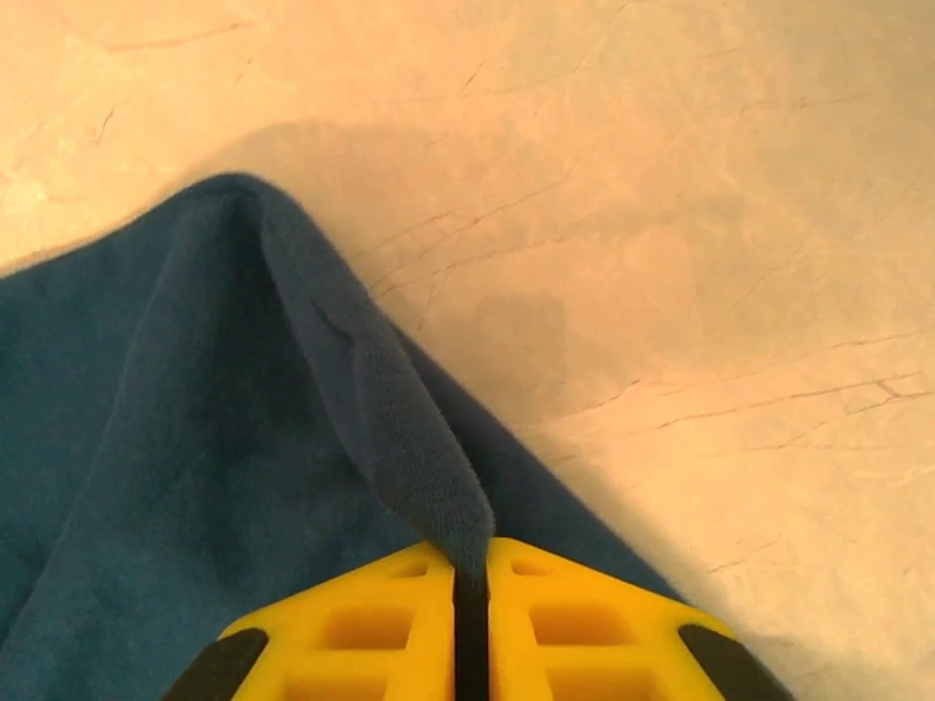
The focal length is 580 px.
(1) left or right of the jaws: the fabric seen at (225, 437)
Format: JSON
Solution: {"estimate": "left"}
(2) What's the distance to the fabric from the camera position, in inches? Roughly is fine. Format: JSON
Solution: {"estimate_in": 5}
